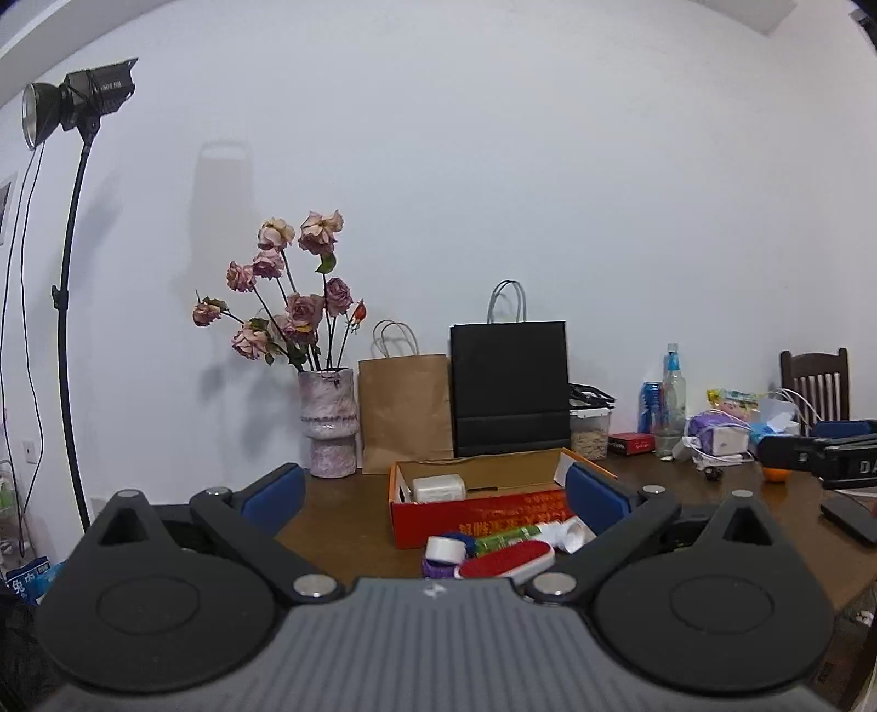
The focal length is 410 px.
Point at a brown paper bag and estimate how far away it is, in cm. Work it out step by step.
Position in the image: (403, 391)
Opposite edges: (359, 398), (448, 393)
Size in the image = √((448 − 359)² + (398 − 393)²) = 89 px
Physical size ≈ 21.0 cm
Distance from the camera = focal length × physical size ÷ size in the image = 410 × 21.0 ÷ 89 = 96.7 cm
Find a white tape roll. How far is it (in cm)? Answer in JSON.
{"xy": [443, 550], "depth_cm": 43.8}
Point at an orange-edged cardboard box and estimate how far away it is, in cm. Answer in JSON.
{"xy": [513, 498], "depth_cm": 53.5}
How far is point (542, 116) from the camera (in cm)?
98.2
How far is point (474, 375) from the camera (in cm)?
88.5
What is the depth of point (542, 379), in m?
0.882
